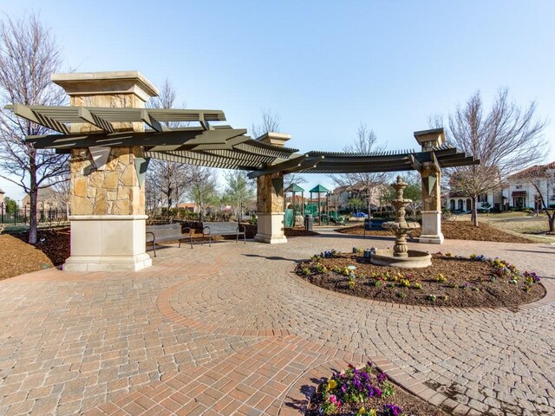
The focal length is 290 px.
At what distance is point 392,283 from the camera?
5203 millimetres

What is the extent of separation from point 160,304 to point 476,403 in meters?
4.09

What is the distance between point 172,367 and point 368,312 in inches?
112

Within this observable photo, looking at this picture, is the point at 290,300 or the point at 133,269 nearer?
the point at 290,300

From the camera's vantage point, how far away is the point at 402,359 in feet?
9.73

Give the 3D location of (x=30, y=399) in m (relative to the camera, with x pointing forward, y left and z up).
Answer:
(2.32, 2.00, -1.55)

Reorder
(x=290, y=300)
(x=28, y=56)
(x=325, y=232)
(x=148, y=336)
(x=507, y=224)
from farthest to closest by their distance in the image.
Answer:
(x=507, y=224), (x=325, y=232), (x=28, y=56), (x=290, y=300), (x=148, y=336)

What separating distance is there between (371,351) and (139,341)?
2624 millimetres

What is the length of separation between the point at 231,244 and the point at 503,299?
344 inches

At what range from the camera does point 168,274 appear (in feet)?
21.1

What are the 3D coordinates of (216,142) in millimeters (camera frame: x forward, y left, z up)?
(6473, 1383, 1481)

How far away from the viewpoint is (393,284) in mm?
5164

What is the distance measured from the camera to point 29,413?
2158mm

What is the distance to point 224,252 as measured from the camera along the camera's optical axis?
9.48 meters

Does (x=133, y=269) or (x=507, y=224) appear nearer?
(x=133, y=269)

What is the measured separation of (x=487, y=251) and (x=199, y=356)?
34.7 feet

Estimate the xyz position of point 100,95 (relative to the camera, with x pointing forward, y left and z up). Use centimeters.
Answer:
(675, 418, 265)

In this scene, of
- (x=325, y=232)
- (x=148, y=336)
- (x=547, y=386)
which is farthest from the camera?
(x=325, y=232)

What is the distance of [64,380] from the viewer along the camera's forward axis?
2582 millimetres

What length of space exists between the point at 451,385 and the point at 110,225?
6.97 meters

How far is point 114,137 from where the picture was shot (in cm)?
660

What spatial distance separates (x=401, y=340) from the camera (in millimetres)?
3395

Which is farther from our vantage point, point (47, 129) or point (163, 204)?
point (163, 204)
